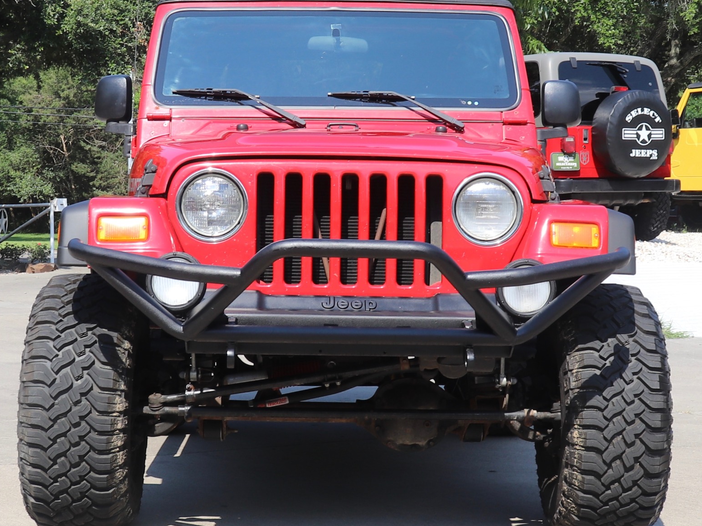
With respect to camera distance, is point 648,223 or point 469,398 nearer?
point 469,398

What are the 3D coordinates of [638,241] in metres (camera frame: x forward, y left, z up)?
(14.62, -4.23, 0.32)

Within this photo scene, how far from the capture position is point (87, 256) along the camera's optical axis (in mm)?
3155

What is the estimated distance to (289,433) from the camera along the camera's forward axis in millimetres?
5697

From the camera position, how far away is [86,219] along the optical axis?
346 cm

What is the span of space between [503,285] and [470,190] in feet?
1.80

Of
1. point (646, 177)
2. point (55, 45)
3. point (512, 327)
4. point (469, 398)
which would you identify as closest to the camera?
point (512, 327)

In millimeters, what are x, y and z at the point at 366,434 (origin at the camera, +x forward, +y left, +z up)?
(5721, -89, -991)

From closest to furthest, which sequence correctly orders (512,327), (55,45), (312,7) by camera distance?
(512,327)
(312,7)
(55,45)

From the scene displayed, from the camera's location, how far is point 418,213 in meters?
3.49

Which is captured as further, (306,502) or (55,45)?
(55,45)

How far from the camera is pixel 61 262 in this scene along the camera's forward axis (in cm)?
357

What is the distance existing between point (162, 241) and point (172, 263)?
0.31 metres

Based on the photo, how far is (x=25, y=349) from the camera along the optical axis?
3.59m

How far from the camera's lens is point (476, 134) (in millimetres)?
4383

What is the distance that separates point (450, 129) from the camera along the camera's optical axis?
4.32 m

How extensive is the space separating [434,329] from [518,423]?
29.0 inches

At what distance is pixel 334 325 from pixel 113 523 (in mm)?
1141

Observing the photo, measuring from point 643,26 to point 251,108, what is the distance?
703 inches

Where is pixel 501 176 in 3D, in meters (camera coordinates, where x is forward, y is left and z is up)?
(3.51, -0.53, 0.30)

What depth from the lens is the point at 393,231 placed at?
11.3 feet

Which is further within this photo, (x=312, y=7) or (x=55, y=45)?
(x=55, y=45)

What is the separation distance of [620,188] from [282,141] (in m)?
9.71
